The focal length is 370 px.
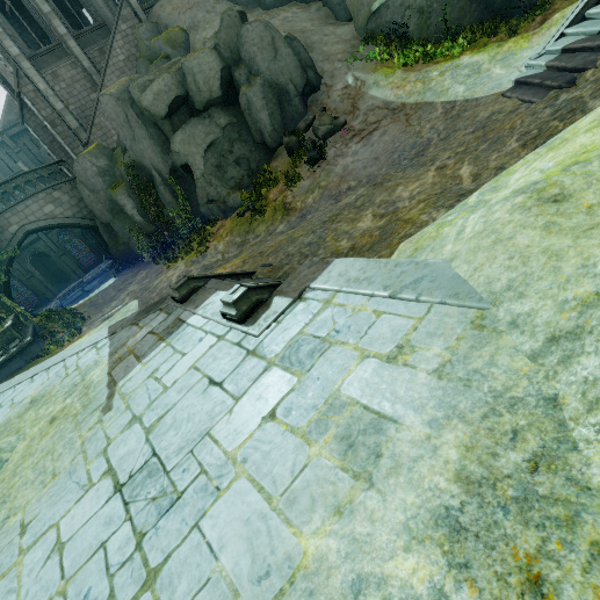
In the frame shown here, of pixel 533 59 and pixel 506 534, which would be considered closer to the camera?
pixel 506 534

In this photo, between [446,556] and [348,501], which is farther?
[348,501]

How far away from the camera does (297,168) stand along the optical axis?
16.0m

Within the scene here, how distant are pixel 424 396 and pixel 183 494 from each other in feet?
8.27

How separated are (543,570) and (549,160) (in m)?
4.93

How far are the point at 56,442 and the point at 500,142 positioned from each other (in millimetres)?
10733

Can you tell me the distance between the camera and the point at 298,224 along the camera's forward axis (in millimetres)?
14035

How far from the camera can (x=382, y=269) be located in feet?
16.1

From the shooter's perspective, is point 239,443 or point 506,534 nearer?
point 506,534

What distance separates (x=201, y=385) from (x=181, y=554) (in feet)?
7.38

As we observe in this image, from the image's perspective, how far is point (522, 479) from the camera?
2220mm

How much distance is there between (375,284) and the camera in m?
4.70

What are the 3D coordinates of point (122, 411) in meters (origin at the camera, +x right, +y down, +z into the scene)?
(-2.79, 1.75, 5.80)

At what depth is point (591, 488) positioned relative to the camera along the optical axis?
2.02m

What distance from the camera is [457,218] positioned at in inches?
205

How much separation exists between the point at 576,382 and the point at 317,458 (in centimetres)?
198

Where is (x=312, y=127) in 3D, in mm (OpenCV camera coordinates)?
(529, -7250, 15695)

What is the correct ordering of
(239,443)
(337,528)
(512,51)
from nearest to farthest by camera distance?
(337,528) < (239,443) < (512,51)

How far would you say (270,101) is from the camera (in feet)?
54.5

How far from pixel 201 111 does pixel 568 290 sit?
61.6ft

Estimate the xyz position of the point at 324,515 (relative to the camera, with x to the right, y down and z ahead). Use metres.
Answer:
(0.18, 1.58, 2.70)

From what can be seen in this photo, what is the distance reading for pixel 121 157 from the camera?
2169 centimetres

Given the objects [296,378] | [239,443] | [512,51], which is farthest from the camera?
[512,51]
